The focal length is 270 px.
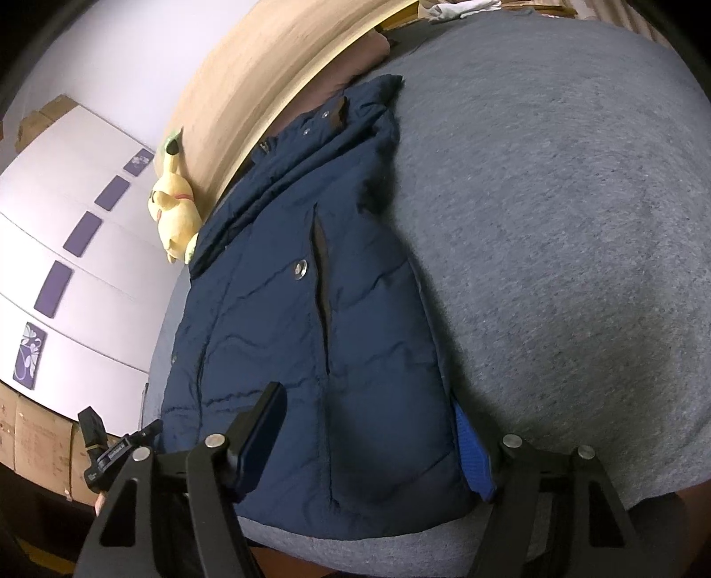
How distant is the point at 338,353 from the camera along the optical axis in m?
0.136

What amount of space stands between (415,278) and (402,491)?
0.326 ft

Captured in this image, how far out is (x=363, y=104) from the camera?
26.8 centimetres

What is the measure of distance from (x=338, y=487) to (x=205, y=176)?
0.930 metres

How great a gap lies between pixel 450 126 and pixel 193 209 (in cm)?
76.8

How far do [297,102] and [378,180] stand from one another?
0.615 metres

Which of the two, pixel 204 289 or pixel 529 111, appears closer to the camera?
pixel 529 111

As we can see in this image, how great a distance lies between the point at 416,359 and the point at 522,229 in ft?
0.291

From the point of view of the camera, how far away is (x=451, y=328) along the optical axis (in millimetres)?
126

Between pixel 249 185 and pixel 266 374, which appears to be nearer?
pixel 266 374

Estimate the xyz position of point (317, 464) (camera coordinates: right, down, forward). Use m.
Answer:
(-0.021, 0.074, 0.117)

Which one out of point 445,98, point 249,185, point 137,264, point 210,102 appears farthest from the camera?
point 137,264

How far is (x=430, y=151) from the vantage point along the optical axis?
0.193 m

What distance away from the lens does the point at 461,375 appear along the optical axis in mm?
114

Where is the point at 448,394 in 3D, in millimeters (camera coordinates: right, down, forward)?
(35, 32, 100)

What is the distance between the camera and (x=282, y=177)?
30.4cm

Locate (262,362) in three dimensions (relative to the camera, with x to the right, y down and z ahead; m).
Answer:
(-0.069, 0.036, 0.184)

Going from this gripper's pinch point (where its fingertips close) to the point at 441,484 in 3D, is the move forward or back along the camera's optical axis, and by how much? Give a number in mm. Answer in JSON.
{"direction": "back", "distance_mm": 47}

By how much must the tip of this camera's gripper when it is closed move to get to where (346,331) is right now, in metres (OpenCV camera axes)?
(-0.008, -0.027, 0.009)

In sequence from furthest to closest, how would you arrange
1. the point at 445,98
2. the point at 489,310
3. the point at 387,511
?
the point at 445,98 → the point at 489,310 → the point at 387,511

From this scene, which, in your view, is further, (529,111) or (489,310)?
(529,111)

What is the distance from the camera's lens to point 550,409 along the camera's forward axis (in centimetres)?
8.3

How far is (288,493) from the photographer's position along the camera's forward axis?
0.120 metres

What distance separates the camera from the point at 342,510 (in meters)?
0.097

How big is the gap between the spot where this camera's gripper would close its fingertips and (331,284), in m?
0.063

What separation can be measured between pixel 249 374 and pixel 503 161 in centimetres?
23.5

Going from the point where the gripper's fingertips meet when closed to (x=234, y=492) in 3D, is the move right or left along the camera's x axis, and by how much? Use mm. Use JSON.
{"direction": "left", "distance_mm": 36}
